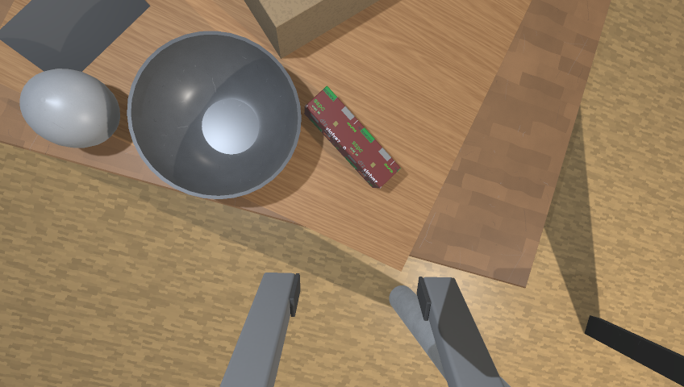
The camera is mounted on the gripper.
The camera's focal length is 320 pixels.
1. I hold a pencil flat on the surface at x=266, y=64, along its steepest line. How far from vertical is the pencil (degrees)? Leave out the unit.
17
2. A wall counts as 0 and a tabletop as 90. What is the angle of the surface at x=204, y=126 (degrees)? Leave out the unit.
88
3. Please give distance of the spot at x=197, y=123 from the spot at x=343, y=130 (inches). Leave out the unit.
5.8
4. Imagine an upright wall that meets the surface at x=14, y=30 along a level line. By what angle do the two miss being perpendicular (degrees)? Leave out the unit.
29
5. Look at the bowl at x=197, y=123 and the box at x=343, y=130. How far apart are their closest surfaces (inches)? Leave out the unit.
0.4
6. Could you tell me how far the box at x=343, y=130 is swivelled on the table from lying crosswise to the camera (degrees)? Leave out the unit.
47
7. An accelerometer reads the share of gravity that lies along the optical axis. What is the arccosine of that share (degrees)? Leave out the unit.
8
